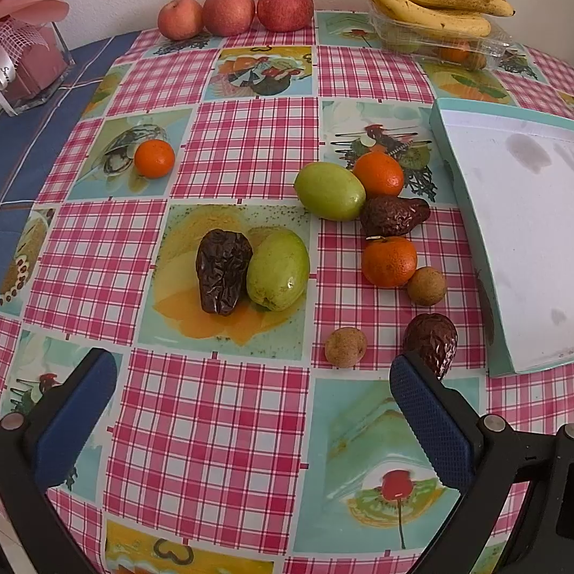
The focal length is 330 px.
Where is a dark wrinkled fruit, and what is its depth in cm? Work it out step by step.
Position in the image: (225, 252)
Edges: (213, 313), (229, 231)
Size in pixels = √((229 - 213)² + (313 - 231)²) = 84 px
Actual size ≈ 5.1 cm
Depth = focal length · actual size / size in pixels = 330 · 5.1 / 84 = 20.0 cm
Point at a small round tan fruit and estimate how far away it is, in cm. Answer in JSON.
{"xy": [427, 287], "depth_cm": 17.7}
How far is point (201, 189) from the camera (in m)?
0.261
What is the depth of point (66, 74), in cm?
42.2
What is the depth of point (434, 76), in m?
0.284
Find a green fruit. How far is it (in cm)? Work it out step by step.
Position in the image: (329, 190)
Edges: (297, 175), (362, 207)
Size in pixels = √((362 - 297)² + (207 - 175)²) = 72 px
Actual size ≈ 4.8 cm
Depth = focal length · actual size / size in pixels = 330 · 4.8 / 72 = 22.0 cm
